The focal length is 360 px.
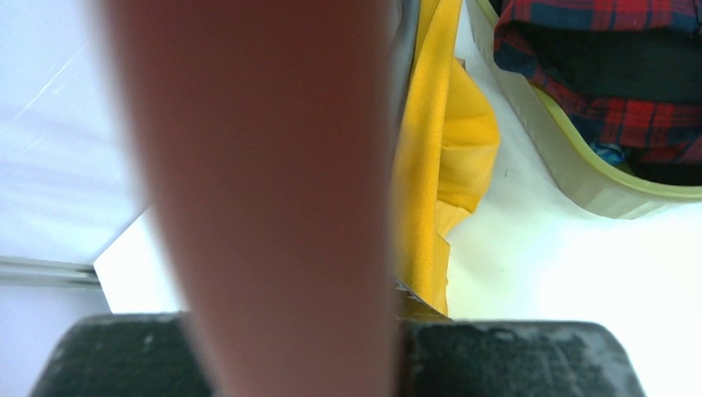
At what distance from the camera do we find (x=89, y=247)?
627 millimetres

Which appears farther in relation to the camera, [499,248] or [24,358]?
[24,358]

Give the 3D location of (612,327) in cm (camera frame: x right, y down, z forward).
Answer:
(26.7, 13.4, 37.1)

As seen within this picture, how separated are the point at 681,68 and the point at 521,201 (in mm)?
207

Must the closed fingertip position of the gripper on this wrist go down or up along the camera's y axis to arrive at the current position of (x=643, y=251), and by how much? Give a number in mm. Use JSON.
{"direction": "down", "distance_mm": 37}

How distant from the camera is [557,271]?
401 mm

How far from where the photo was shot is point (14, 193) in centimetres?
49.0

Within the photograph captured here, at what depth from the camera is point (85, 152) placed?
50.9cm

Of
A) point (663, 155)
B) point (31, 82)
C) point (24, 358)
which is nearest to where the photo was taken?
point (663, 155)

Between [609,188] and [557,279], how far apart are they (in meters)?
0.153

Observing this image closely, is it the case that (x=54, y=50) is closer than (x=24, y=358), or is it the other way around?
(x=54, y=50)

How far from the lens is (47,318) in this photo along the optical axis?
549mm

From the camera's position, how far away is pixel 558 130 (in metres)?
0.311

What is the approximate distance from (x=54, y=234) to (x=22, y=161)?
0.153 metres

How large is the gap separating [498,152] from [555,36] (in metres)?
0.189

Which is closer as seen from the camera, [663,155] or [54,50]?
[663,155]

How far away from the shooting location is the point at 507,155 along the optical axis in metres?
0.454

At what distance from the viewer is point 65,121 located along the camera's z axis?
466 millimetres

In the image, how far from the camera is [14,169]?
46.9 centimetres

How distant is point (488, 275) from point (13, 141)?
24.04 inches

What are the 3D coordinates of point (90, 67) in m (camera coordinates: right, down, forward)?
(-0.331, -0.165, 0.441)

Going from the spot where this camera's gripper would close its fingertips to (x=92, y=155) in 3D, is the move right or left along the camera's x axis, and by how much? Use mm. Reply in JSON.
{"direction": "left", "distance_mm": 385}

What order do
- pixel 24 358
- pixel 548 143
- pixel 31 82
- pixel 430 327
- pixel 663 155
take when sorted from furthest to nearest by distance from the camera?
1. pixel 24 358
2. pixel 31 82
3. pixel 548 143
4. pixel 663 155
5. pixel 430 327

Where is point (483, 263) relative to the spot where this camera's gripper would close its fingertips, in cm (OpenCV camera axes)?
(15.5, 5.8, 28.0)

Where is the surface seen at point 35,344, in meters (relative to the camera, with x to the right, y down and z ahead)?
(-0.464, 0.209, 0.512)

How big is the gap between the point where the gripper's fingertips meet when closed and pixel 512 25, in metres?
0.240

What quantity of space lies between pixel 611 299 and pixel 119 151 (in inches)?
26.65
